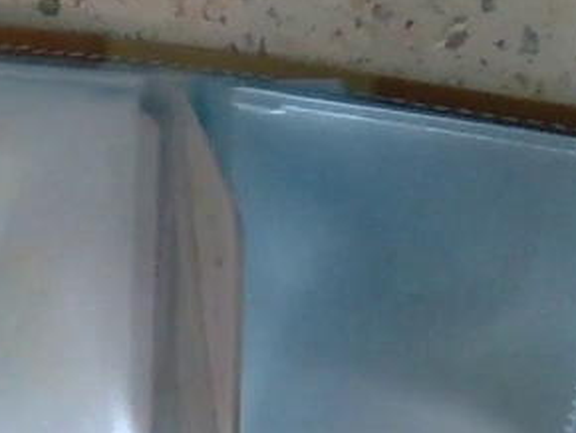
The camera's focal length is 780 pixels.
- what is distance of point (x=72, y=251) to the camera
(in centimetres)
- Estimated at 12.6 centimetres.
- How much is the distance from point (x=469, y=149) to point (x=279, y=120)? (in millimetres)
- Roughly 28 millimetres.
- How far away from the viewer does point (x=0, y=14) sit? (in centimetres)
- Approximately 12.8 centimetres.
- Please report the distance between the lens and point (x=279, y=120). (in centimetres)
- Roughly 11.9 centimetres.
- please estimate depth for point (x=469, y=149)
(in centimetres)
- 11.6 centimetres from the camera.
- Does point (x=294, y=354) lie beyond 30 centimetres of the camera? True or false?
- false
